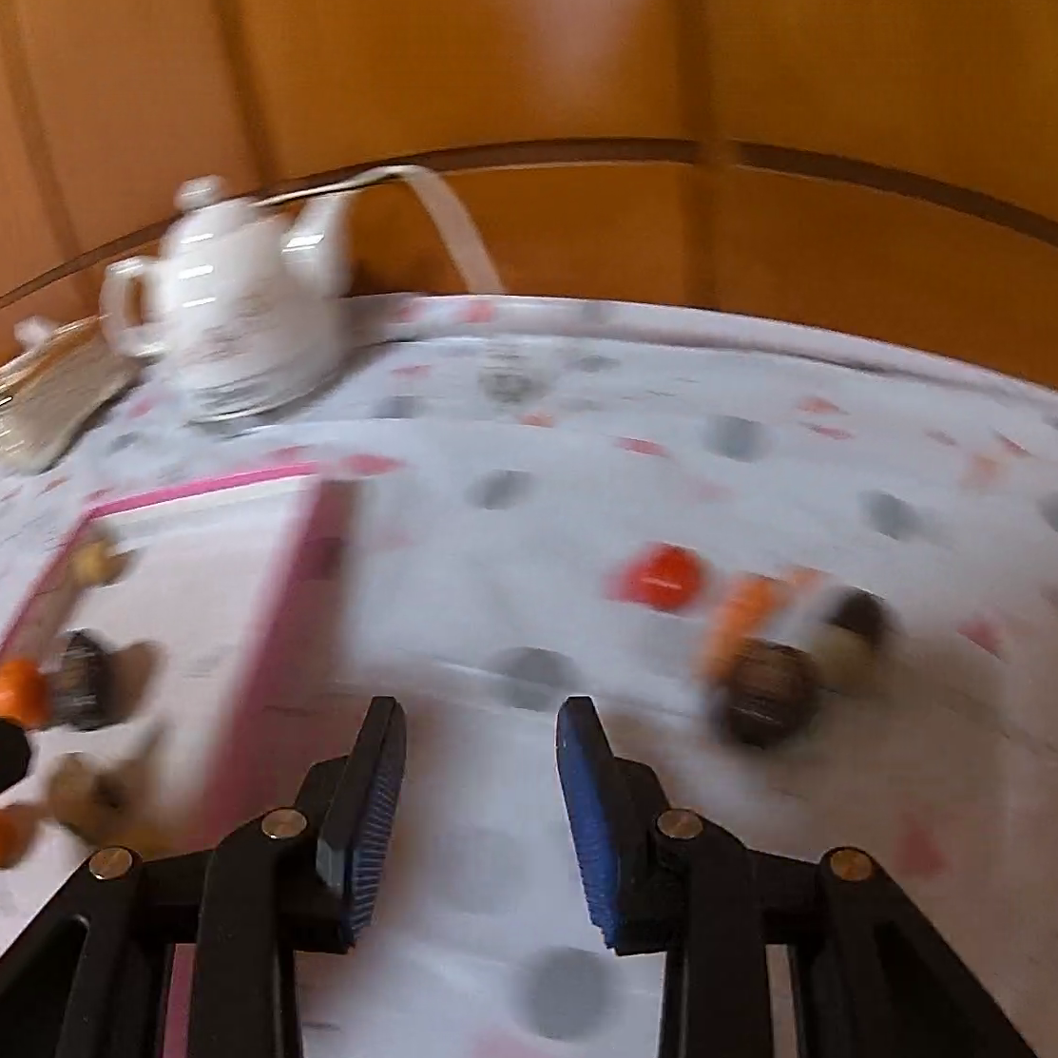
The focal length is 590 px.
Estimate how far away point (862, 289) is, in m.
0.328
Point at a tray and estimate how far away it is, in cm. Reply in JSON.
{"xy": [293, 615], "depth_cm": 24.5}
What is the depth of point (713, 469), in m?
0.298
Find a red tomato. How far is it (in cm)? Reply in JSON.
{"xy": [659, 579], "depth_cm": 22.9}
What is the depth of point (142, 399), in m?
0.518
